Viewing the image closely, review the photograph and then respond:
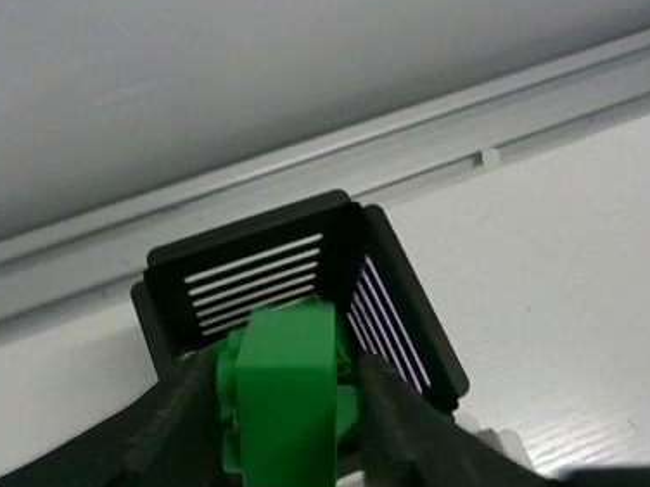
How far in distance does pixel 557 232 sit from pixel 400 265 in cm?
16.4

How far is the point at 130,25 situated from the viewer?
266 millimetres

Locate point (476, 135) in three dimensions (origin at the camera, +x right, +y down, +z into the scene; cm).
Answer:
(8.4, -6.0, 38.2)

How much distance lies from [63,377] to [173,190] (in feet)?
0.368

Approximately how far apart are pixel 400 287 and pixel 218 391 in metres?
0.101

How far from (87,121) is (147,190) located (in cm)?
6.8

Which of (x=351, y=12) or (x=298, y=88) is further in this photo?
(x=298, y=88)

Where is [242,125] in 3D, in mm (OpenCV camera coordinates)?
(-43, -61, 355)

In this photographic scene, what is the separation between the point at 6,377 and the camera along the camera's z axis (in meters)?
0.297

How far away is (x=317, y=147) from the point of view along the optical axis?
37.1 centimetres

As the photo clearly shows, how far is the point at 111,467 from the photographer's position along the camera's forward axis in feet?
0.271

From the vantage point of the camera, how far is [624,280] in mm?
339

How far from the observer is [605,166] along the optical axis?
367 millimetres

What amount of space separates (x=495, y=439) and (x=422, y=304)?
0.045 metres

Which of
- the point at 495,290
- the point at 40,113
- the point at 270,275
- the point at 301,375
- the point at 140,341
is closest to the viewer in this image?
the point at 301,375

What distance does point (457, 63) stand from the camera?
388 mm

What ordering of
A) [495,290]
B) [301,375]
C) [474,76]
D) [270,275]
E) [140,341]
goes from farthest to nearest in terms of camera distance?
[474,76] > [495,290] > [140,341] > [270,275] > [301,375]

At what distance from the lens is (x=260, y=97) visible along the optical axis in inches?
13.45

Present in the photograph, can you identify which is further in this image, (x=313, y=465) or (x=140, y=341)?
(x=140, y=341)

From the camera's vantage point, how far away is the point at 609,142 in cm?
37.3

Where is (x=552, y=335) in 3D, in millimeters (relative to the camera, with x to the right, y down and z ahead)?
(109, 45, 324)

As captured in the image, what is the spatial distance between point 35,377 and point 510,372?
217mm
